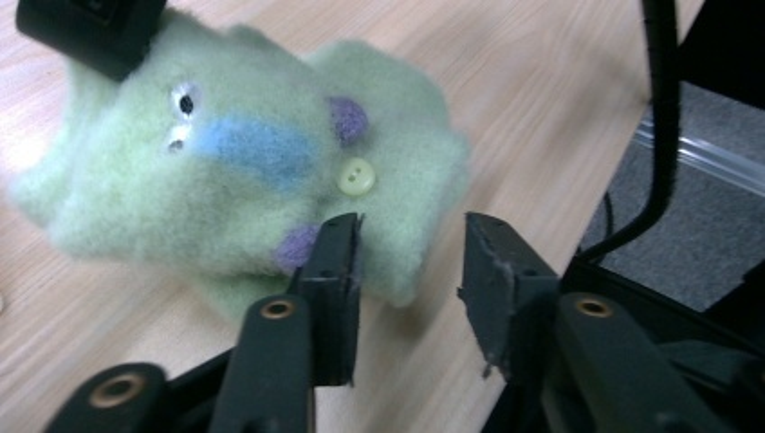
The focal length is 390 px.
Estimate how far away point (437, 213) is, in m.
0.113
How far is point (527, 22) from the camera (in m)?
0.206
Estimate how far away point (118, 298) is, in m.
0.128
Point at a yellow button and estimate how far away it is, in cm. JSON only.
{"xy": [358, 177], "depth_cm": 11.9}
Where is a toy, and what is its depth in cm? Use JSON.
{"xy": [248, 139], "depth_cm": 9.6}
